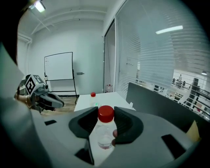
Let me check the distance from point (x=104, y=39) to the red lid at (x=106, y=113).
Somewhere around 212cm.
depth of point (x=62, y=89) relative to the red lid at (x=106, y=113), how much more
It's 147cm deeper.
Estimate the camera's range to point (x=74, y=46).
The camera is 126cm from point (x=74, y=46).
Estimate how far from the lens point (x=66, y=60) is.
It's 130cm away.
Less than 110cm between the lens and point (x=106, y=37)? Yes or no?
No
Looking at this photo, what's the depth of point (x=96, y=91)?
Somewhere near 182cm.
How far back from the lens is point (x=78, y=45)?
That's 129cm.
